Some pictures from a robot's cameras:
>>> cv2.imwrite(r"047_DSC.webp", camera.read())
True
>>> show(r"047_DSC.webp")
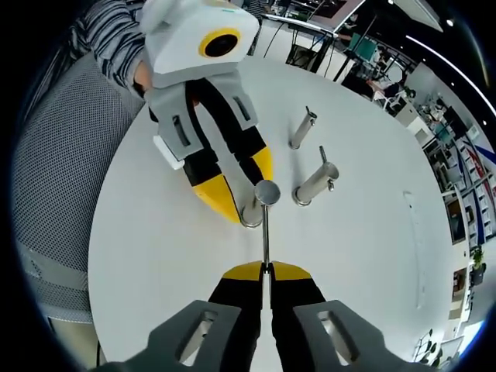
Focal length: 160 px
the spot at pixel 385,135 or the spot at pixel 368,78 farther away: The spot at pixel 368,78.
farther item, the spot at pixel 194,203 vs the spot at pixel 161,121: The spot at pixel 194,203.
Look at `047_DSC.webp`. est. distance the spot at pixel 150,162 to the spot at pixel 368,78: 259.8 cm.
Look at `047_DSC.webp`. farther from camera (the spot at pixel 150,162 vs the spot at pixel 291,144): The spot at pixel 291,144.
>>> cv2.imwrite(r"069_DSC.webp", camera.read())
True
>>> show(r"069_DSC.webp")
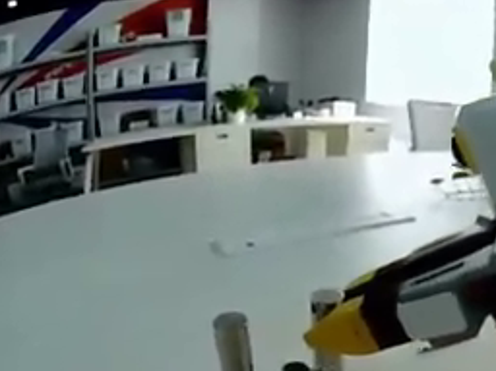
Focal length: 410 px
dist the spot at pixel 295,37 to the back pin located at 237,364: 572.5 cm.
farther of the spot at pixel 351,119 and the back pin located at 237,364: The spot at pixel 351,119.
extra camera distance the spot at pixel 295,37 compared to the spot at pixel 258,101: 180.7 cm.
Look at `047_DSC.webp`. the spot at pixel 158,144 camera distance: 9.6 cm.
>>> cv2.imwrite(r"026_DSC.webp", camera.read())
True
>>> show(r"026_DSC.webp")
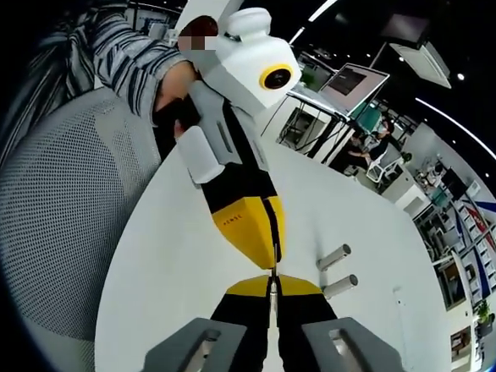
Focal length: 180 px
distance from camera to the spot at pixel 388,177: 271.9 cm.
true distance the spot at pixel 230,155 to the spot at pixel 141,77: 13.3 cm.
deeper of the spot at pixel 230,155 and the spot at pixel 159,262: The spot at pixel 159,262.
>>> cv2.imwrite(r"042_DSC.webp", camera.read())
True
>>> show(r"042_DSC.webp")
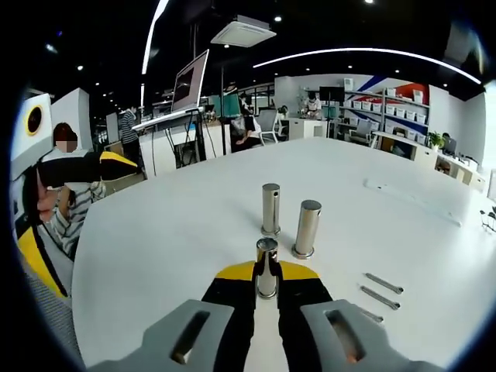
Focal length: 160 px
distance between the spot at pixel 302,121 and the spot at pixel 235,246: 331.7 cm.
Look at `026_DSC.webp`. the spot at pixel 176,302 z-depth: 16.0 cm.
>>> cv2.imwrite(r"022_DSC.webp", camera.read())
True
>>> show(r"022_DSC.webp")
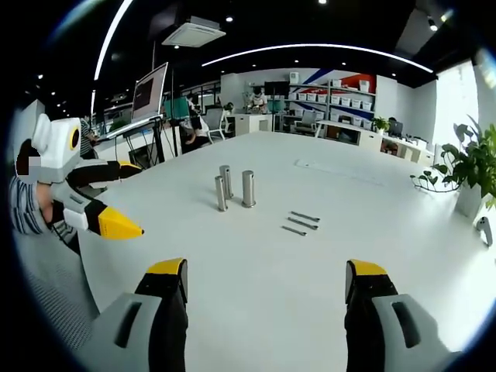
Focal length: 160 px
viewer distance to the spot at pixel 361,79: 336.4 cm.
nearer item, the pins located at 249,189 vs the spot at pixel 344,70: The pins located at 249,189.
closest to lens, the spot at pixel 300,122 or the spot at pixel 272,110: The spot at pixel 272,110.
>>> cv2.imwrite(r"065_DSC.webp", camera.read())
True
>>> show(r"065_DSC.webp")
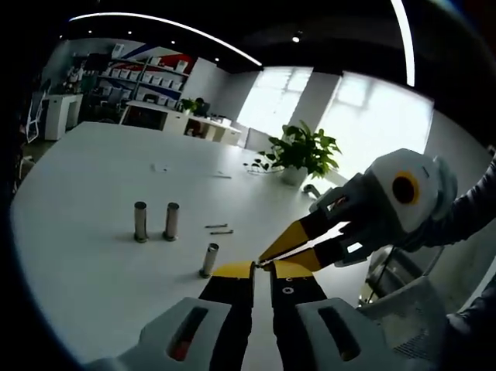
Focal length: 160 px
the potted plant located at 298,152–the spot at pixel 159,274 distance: 80.0 cm.
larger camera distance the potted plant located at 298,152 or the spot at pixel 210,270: The potted plant located at 298,152.
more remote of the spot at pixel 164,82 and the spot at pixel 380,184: The spot at pixel 164,82.
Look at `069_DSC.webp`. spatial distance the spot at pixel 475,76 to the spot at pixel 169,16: 362.5 cm.
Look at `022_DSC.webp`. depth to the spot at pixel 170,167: 48.7 cm.
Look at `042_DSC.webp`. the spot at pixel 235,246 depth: 18.6 cm.
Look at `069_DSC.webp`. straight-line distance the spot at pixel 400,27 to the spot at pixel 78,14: 393.7 cm.
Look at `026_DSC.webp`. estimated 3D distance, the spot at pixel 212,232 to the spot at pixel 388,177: 372.7 cm.
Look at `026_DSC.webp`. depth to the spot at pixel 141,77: 12.9 cm.
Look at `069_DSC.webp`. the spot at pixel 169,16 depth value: 488.4 cm.
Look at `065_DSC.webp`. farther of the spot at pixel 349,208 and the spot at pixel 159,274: The spot at pixel 159,274.
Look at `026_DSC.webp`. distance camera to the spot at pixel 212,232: 24.7 cm.
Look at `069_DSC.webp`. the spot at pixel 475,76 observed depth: 294.1 cm.
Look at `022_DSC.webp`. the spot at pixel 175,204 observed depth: 30.0 cm.
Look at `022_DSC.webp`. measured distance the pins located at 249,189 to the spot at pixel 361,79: 555.0 cm.
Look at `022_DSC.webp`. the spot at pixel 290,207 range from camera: 29.6 cm.
